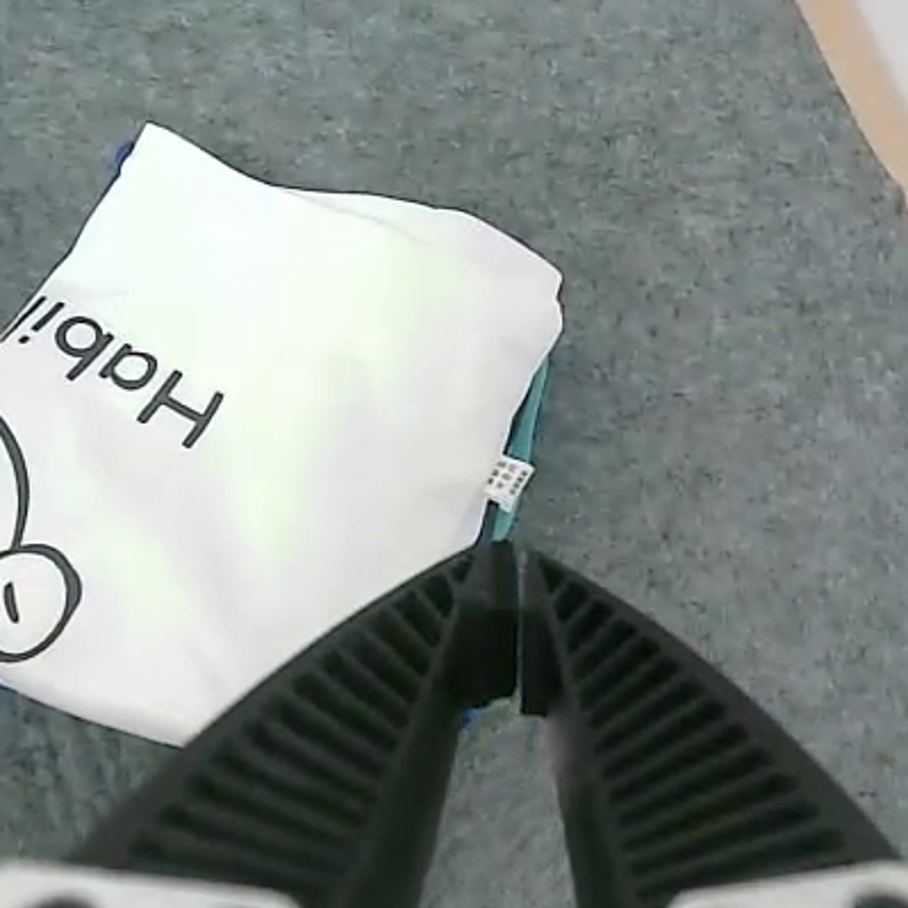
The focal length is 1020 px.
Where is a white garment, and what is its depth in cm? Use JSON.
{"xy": [233, 426], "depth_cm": 28.3}
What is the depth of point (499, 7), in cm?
45.5
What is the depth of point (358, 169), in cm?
40.2
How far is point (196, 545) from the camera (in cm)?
26.4
